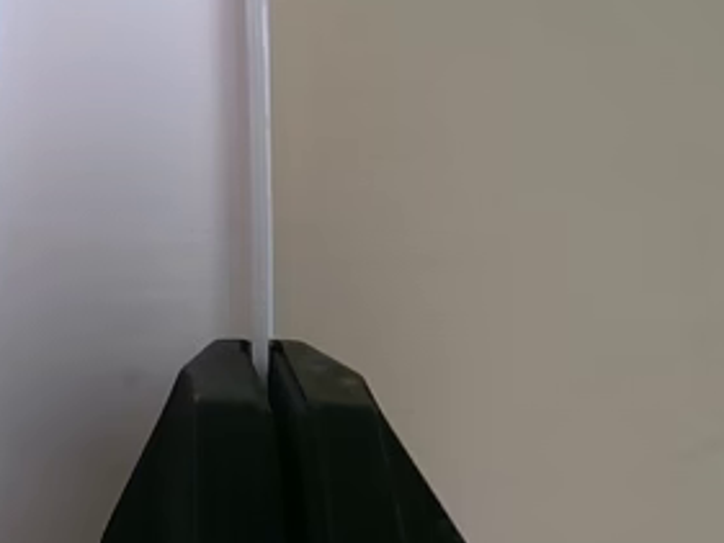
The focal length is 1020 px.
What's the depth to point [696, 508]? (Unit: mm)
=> 128 millimetres.
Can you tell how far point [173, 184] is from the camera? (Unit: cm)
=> 12.8 centimetres.
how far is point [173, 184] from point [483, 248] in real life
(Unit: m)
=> 0.040 metres.
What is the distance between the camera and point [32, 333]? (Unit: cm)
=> 12.1 centimetres.
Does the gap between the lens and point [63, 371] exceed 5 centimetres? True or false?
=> True.
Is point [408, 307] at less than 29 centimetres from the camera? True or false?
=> True.
